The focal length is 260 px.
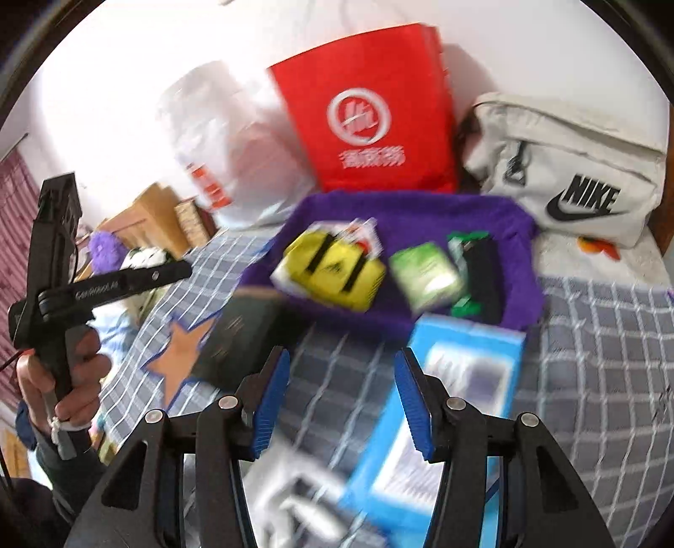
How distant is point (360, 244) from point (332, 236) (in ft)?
0.136

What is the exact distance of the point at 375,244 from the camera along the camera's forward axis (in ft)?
1.098

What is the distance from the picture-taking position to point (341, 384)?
24.2 centimetres

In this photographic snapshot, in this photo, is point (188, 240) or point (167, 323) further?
point (188, 240)

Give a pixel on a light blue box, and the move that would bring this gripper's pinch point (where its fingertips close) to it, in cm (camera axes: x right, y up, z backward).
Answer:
[458, 379], offset (7.8, -2.7, -2.8)

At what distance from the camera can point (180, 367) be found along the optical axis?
12.36 inches

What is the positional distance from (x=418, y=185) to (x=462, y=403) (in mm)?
338

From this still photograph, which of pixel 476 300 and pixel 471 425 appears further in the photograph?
pixel 476 300

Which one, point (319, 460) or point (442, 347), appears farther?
point (319, 460)

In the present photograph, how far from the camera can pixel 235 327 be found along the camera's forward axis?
0.810 feet

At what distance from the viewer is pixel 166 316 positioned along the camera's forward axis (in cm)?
39.6

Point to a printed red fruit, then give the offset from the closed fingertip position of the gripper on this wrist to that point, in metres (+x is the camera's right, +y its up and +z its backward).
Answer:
[364,246], offset (0.026, 0.088, -0.195)

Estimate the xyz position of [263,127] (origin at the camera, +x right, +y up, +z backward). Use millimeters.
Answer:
(-149, 300, -408)

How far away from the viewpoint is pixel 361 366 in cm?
24.9

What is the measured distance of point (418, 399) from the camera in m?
0.080

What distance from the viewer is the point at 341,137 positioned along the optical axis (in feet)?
1.091

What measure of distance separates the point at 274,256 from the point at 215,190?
178 millimetres

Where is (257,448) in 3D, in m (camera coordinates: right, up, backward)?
(-0.025, -0.048, -0.063)

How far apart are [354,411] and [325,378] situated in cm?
4.7

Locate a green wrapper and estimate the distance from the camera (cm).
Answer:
[465,310], 24.5 cm
